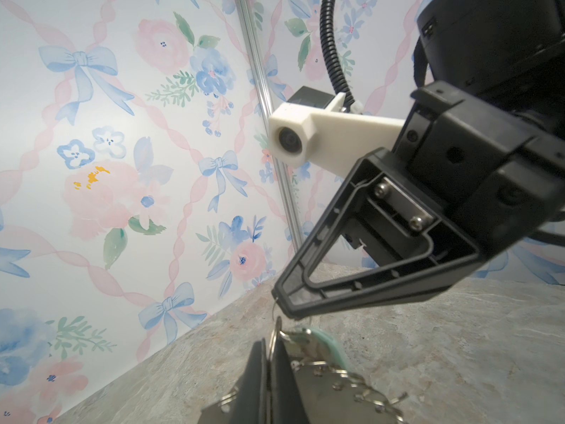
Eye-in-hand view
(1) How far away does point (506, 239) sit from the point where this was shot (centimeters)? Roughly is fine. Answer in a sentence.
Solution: Seen from the camera, point (506, 239) lies at a depth of 9 cm.
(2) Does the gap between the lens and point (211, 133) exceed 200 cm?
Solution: No
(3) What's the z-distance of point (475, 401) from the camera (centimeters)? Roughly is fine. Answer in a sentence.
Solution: The distance from the camera to point (475, 401) is 29 cm.
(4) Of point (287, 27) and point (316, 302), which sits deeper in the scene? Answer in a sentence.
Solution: Seen from the camera, of point (287, 27) and point (316, 302) the further one is point (287, 27).
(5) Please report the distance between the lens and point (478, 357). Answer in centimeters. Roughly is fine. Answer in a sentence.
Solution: By my estimate, point (478, 357) is 35 cm from the camera.
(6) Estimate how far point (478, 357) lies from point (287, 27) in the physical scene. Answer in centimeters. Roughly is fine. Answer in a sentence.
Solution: The direct distance between point (287, 27) and point (478, 357) works out to 86 cm.
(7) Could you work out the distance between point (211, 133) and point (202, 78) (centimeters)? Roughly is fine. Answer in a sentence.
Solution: The segment joining point (211, 133) and point (202, 78) has a length of 15 cm.
